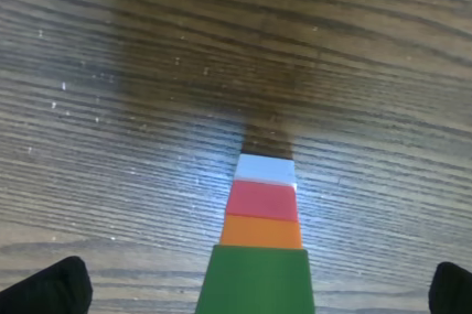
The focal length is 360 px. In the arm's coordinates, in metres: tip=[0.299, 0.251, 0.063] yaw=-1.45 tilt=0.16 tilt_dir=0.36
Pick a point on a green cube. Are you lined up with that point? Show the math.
Green cube: pixel (256, 296)
Where the gripper would land: (258, 278)
Offset right in the image ≈ -0.001 m
Offset up in the image ≈ 0.002 m
Image right, in the arm's axes = (cos(yaw), sin(yaw)) = (cos(-1.45), sin(-1.45)) = (0.121, -0.993)
Image up, in the arm's axes = (-sin(yaw), cos(yaw)) = (0.993, 0.121)
Move = offset right * image right + offset up * image up = -0.001 * (0.121, -0.993) + 0.002 * (0.993, 0.121) = (0.002, 0.001) m
Target = tip + move = (0.299, 0.251) + (0.002, 0.001) = (0.301, 0.252) m
Length of the move = sqrt(0.002^2 + 0.001^2) = 0.002 m
Lined up (within 0.02 m)? 0.002 < 0.02, so yes
